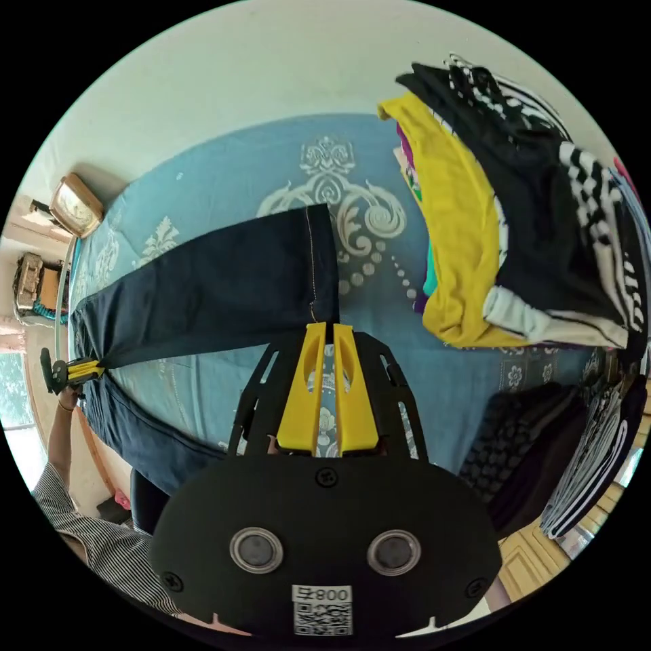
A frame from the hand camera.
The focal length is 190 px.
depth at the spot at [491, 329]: 10 centimetres
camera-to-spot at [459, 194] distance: 11 centimetres
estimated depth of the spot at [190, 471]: 28 centimetres
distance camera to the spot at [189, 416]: 29 centimetres
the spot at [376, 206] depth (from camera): 27 centimetres
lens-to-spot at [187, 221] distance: 30 centimetres
